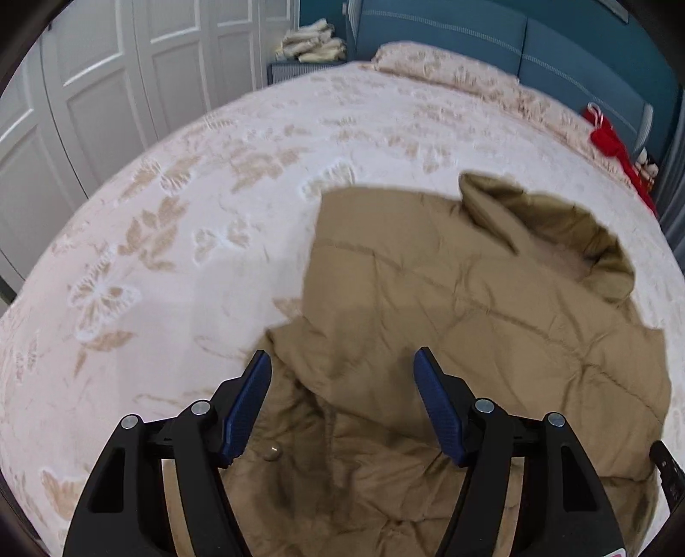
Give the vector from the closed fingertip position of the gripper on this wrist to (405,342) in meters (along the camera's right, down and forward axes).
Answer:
(0.034, -0.005, 0.009)

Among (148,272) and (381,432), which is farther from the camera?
(148,272)

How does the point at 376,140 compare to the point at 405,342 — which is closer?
the point at 405,342

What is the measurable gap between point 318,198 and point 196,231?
0.14 metres

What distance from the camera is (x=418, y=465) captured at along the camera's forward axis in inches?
4.35

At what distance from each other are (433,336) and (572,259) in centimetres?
24.5

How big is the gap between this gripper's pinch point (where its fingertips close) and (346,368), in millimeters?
8

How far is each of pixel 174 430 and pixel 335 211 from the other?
0.18m

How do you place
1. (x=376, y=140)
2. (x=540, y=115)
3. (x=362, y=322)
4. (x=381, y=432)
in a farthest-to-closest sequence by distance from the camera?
(x=540, y=115) → (x=376, y=140) → (x=362, y=322) → (x=381, y=432)

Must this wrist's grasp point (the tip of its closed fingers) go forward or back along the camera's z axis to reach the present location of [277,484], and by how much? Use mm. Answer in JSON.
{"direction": "back", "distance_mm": 20}

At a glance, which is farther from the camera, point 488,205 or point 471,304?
point 488,205

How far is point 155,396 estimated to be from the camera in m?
0.15

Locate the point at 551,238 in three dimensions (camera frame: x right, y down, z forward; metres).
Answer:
(0.253, -0.061, 0.248)

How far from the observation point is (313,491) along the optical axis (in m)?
0.11

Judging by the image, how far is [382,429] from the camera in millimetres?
122

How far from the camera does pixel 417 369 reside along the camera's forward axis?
111 mm

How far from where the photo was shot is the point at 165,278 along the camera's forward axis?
8.16 inches

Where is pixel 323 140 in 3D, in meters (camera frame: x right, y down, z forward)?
(-0.032, -0.232, 0.371)

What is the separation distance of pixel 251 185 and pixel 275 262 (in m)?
0.13

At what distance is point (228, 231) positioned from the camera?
245 millimetres

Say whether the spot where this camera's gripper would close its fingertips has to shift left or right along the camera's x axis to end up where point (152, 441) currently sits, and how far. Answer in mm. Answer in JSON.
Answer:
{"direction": "left", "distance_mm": 61}

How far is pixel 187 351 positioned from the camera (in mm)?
173

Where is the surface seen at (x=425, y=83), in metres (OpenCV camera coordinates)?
(0.323, -0.816, 0.791)

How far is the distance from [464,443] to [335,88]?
2.639 ft

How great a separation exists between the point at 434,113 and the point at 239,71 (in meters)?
1.20

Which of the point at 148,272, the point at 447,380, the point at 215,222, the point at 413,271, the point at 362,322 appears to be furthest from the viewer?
the point at 215,222

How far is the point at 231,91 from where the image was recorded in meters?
1.05
